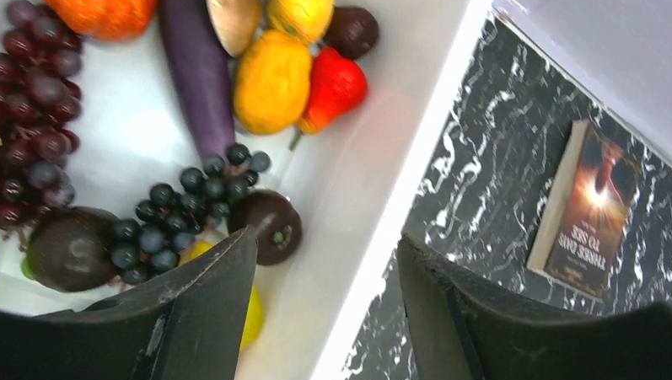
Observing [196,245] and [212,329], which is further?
[196,245]

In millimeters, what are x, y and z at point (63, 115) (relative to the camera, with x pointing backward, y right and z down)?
(-257, -196, -53)

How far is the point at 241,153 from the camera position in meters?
0.30

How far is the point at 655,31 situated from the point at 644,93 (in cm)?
11.6

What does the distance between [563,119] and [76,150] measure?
0.55 meters

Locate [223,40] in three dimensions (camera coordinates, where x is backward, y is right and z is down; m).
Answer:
(-0.275, -0.086, -0.114)

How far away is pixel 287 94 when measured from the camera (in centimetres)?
29.6

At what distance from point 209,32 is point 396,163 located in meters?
0.18

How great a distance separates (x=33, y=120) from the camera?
0.25m

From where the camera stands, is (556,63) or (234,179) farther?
(556,63)

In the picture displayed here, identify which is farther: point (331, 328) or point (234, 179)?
point (234, 179)

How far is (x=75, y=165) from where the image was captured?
0.943 feet

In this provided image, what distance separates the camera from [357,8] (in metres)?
0.33

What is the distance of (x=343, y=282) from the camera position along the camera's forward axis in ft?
0.77

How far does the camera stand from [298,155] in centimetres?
35.2

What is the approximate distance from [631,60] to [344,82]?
0.39m

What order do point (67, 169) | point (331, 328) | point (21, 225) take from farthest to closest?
point (67, 169) > point (21, 225) > point (331, 328)

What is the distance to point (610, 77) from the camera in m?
0.49

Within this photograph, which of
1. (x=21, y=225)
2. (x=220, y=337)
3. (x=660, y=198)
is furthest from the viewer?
(x=660, y=198)

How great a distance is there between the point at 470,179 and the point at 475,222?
0.172 ft

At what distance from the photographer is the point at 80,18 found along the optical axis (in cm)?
24.5

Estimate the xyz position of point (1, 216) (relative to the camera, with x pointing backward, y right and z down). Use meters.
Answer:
(-0.238, -0.225, 0.018)

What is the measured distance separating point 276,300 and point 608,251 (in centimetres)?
48.1
